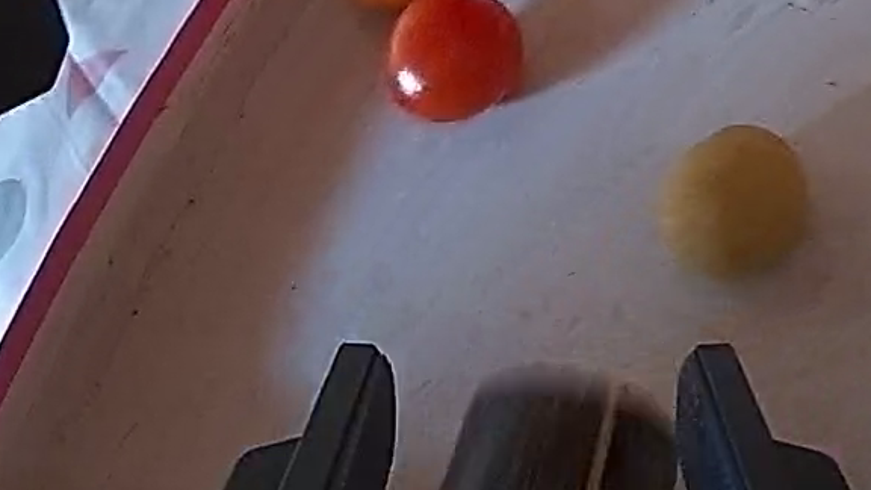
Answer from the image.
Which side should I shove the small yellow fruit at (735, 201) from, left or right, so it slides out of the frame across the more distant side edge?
right
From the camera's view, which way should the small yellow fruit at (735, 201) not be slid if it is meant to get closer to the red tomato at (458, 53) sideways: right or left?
right
